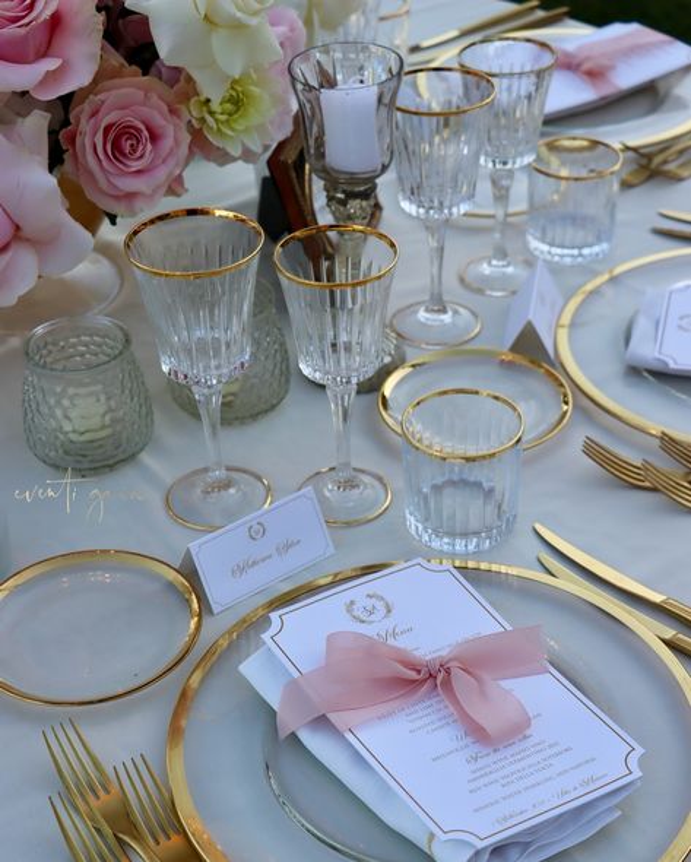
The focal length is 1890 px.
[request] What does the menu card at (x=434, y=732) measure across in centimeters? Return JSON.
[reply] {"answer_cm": 11.2}
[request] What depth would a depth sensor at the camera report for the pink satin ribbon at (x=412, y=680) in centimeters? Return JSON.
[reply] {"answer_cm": 109.0}
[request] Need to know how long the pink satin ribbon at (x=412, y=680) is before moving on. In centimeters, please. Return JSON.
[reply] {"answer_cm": 15.3}
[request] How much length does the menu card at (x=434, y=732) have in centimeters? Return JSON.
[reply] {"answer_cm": 19.0}
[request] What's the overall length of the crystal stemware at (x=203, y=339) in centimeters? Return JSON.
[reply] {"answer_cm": 20.6}
